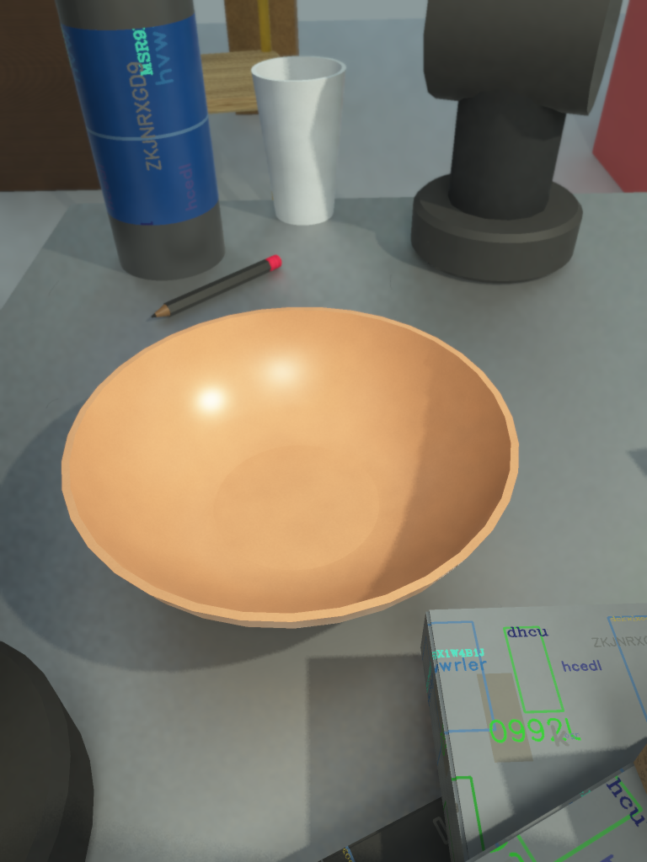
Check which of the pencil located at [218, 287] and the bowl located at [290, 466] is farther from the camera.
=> pencil
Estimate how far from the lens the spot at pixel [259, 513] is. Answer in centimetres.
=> 29.7
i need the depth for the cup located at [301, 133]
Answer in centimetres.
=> 46.5
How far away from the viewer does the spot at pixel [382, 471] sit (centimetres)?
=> 31.3
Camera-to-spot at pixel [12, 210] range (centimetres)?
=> 217.3
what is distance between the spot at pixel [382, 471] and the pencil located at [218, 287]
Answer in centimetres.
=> 19.3
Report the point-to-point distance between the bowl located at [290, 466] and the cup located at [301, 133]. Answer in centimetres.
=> 26.7
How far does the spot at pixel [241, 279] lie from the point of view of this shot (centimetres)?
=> 44.7
